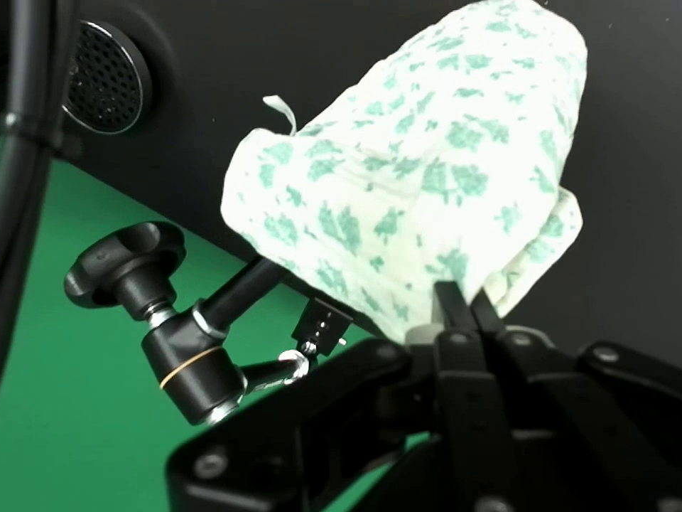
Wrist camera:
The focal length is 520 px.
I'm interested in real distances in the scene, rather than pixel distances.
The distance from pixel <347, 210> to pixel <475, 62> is 0.070 m.
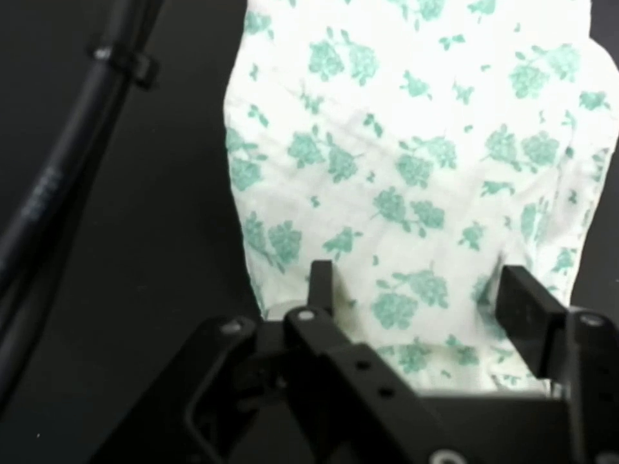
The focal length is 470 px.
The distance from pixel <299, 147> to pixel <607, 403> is 0.123 m.
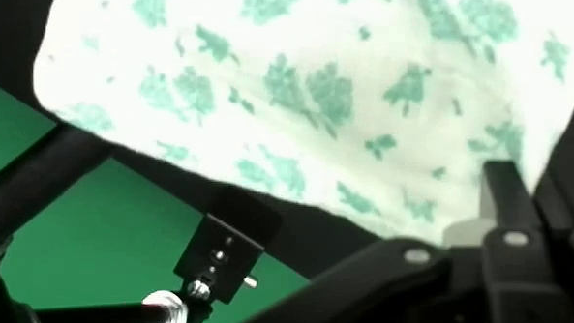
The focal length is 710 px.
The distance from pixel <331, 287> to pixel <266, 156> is 0.055 m.
